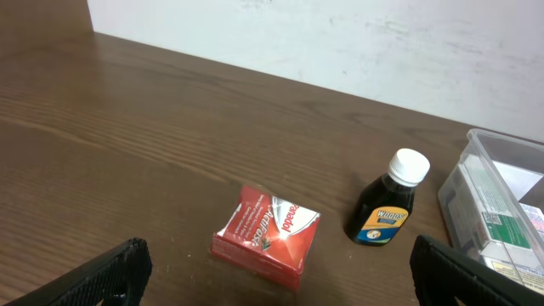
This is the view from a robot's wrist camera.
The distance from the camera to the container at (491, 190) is 30.0 centimetres.
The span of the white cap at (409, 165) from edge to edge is 3.0 centimetres.
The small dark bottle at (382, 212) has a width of 4.5 centimetres.
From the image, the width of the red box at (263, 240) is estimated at 7.4 centimetres.
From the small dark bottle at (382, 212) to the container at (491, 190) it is 14.1 centimetres.
